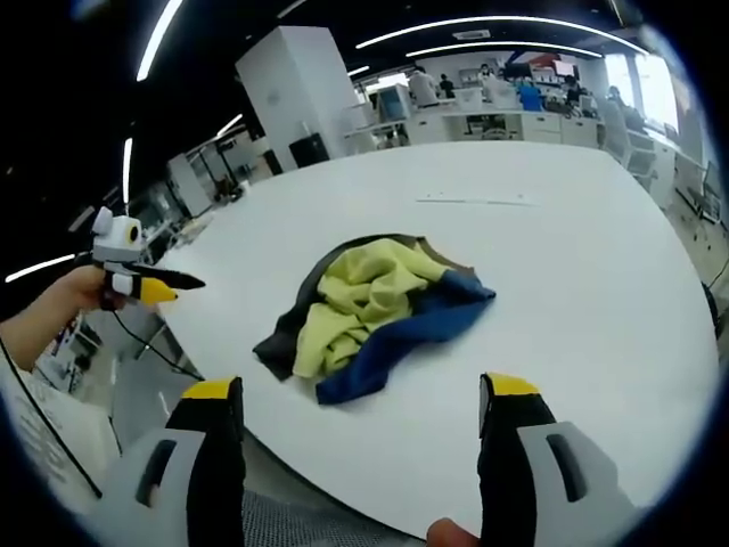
| depth at the point at (449,274) | 29.6 centimetres |
| the point at (280,339) distance from lens | 34.1 centimetres |
| the point at (366,457) range from camera | 19.3 centimetres |
| depth at the point at (426,83) | 298.7 centimetres |
| farther from viewpoint the point at (272,104) vs the point at (153,239) | the point at (153,239) |
